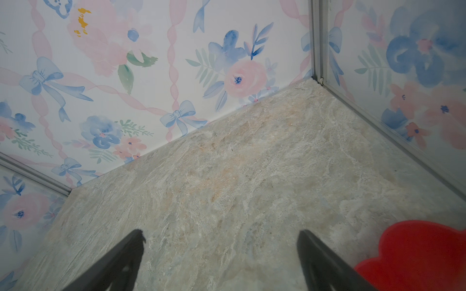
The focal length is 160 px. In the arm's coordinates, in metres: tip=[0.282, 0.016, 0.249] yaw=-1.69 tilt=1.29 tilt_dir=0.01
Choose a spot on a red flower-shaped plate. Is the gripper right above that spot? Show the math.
Red flower-shaped plate: at (416, 254)
Spot straight below the gripper: below the image
Gap right in the image ≈ 0.168 m
Gap up in the image ≈ 0.028 m
Image right, in the arm's axes = (cos(yaw), sin(yaw)) = (cos(-1.69), sin(-1.69)) = (-0.119, -0.993)
Image up, in the arm's axes = (-sin(yaw), cos(yaw)) = (0.993, -0.119)
Move = gap right · image right + gap up · image up = 0.168 · (-0.119, -0.993) + 0.028 · (0.993, -0.119) = (0.008, -0.170) m
Goal = tip + move = (0.282, 0.016) + (0.008, -0.170) = (0.290, -0.154) m
Distance to move = √(0.008² + (-0.170)²) = 0.170 m
Lined up (within 0.02 m)? 0.170 ≥ 0.02, so no
